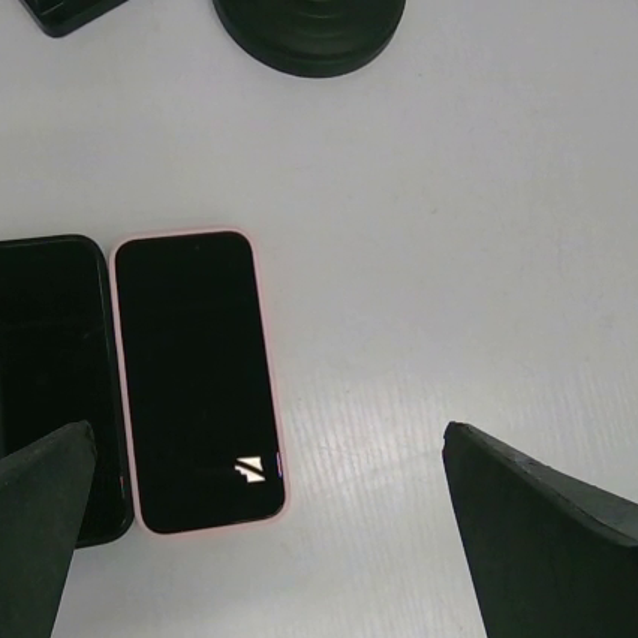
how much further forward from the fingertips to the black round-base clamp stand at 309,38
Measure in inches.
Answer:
About 10.3 inches, forward only.
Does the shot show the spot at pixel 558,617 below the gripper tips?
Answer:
Yes.
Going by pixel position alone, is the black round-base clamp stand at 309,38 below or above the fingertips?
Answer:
The black round-base clamp stand at 309,38 appears above the fingertips in the 2D image.
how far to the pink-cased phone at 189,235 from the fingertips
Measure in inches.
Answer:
About 6.9 inches straight-line.
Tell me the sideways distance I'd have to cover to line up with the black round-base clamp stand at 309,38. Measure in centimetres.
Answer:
Just about 2.0 centimetres right.
